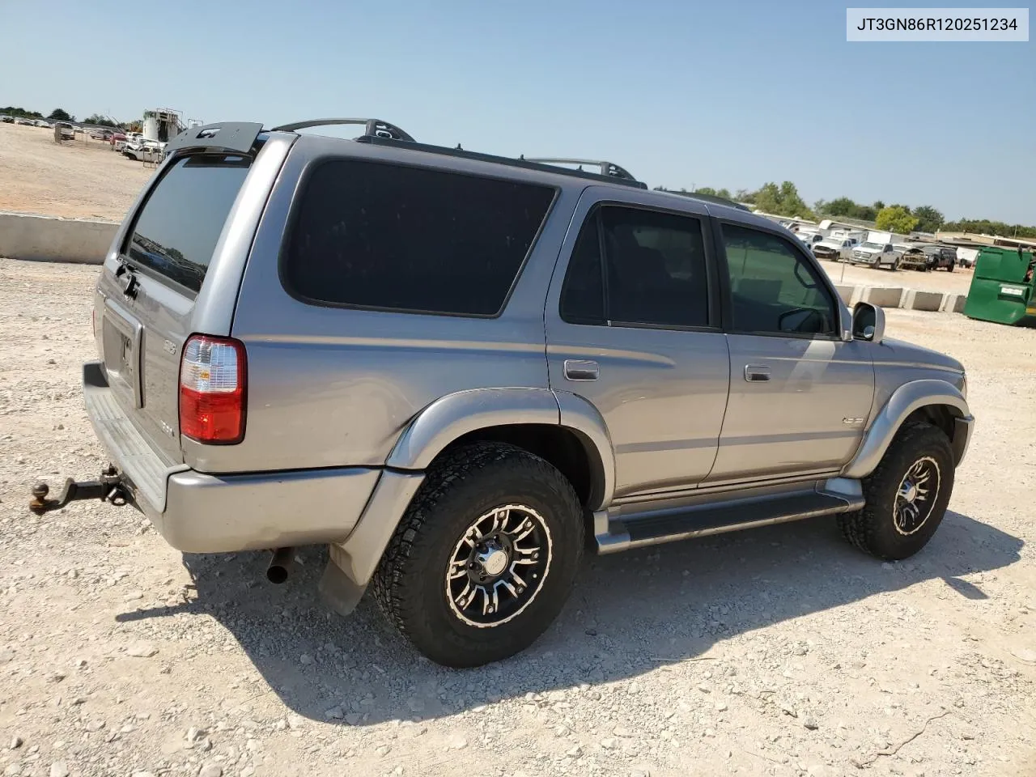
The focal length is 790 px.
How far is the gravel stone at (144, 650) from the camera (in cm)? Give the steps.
Edge pixels: (126, 648), (158, 650)
Real size ≈ 12.1 cm
Apparent size = √((158 - 126)² + (650 - 648)²) = 32 px
Distance = focal length · real size / apparent size = 790 · 12.1 / 32 = 298.7 cm
